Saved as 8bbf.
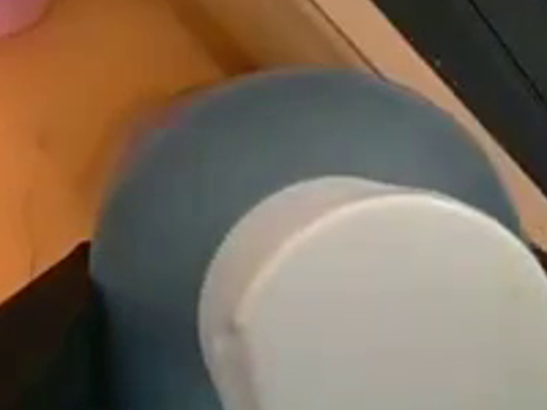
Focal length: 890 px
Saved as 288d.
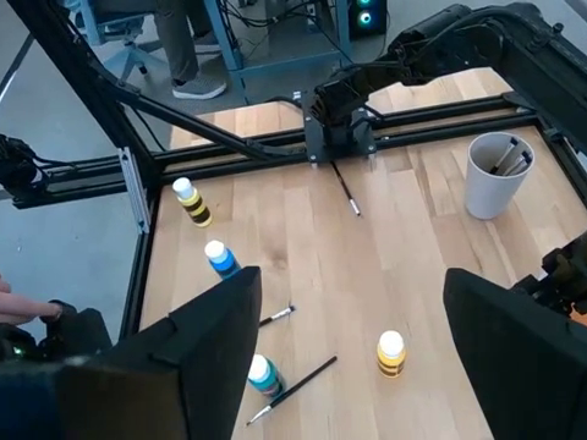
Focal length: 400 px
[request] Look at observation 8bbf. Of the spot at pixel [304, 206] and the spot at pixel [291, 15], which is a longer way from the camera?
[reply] the spot at pixel [291, 15]
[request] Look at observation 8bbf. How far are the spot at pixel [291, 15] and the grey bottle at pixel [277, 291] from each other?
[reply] 12.8 centimeters
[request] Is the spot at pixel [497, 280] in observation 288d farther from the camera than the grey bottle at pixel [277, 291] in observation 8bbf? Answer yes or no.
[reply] yes
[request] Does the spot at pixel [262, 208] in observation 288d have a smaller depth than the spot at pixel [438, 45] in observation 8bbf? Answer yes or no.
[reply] no
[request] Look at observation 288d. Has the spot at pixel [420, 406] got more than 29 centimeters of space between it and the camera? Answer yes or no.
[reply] yes
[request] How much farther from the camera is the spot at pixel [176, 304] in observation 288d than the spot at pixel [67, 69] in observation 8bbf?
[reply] 41.0 centimeters
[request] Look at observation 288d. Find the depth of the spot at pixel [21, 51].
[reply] 298.4 centimeters
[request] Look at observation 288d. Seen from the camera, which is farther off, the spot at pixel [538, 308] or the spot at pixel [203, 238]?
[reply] the spot at pixel [203, 238]
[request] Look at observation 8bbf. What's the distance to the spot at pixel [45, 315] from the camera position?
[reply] 8.3 centimeters
